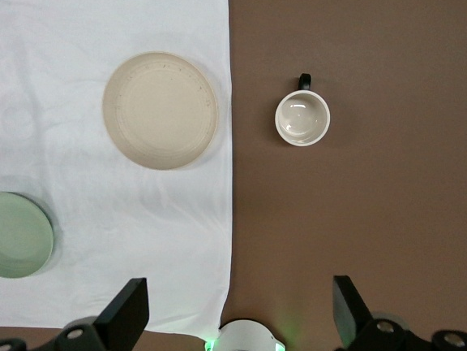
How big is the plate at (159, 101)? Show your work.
Physical span ≈ 22.3 cm
Edges: (160, 52), (160, 169)
Span in the image = 169 - 52 = 117 px
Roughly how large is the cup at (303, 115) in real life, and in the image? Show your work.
Physical span ≈ 10.3 cm
Edges: (285, 139), (319, 96)
Span in the image = √((319 - 285)² + (139 - 96)²) = 55 px
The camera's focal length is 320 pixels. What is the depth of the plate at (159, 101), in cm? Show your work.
Depth = focal length × physical span / span in the image = 320 × 22.3 / 117 = 61.0 cm
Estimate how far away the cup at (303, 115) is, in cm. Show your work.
Depth = focal length × physical span / span in the image = 320 × 10.3 / 55 = 59.9 cm
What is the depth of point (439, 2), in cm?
57.0
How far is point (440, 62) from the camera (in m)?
0.592
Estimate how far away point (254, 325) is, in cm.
71.4
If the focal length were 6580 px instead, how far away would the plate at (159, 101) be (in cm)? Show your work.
Depth = focal length × physical span / span in the image = 6580 × 22.3 / 117 = 1254.1 cm
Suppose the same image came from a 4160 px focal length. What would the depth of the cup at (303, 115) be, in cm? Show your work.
Depth = focal length × physical span / span in the image = 4160 × 10.3 / 55 = 779.1 cm
